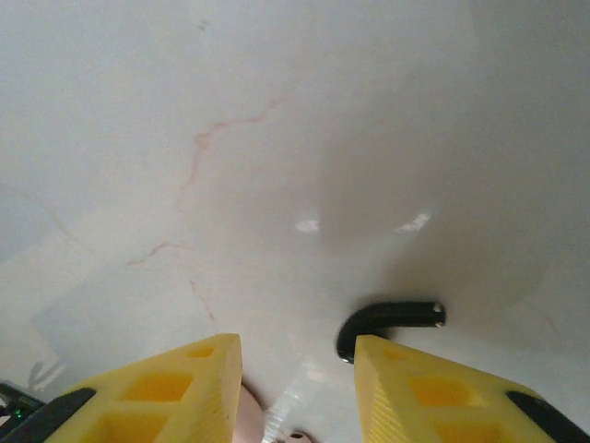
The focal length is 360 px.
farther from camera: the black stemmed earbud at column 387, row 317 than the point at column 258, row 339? no
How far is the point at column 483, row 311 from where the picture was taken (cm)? 8.6 centimeters
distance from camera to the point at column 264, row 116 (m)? 0.086 meters
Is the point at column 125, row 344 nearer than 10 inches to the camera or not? yes
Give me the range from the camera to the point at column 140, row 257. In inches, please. 5.8 inches
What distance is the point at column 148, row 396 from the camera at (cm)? 7.1 centimeters
